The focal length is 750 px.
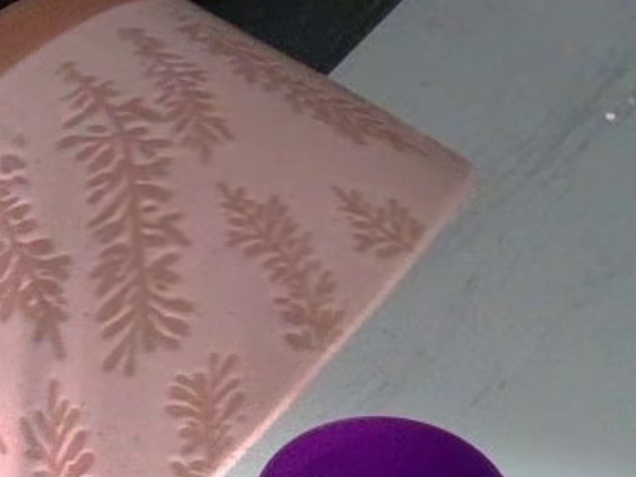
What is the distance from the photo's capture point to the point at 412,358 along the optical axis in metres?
0.718

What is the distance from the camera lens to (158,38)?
0.419 feet

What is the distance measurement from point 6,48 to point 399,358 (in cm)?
62.8

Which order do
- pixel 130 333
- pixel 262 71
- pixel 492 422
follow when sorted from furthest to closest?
pixel 492 422, pixel 262 71, pixel 130 333

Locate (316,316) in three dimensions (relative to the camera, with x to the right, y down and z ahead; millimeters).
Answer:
(0, 11, 103)

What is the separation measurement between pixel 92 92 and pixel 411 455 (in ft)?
0.316

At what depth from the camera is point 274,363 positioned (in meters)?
0.101

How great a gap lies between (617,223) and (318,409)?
34.8cm

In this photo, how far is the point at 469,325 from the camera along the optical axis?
2.370 ft

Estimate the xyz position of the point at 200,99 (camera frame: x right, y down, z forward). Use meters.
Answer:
(-0.019, -0.022, 0.120)

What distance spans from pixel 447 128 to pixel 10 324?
2.163 ft

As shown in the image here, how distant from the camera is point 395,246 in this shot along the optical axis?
0.366 feet

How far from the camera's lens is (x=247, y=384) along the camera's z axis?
0.328 ft

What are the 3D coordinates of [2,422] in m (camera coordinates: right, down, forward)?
(-0.045, 0.027, 0.106)

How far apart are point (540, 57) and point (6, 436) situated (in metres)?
0.718

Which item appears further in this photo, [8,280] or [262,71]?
[262,71]

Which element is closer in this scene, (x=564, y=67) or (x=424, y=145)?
(x=424, y=145)

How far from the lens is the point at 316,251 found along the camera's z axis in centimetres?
10.8

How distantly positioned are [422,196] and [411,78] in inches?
25.00

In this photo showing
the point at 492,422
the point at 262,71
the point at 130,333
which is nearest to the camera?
the point at 130,333

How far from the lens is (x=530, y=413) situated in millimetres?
720

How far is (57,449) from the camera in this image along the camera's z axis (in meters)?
0.103

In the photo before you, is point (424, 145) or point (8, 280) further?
point (424, 145)
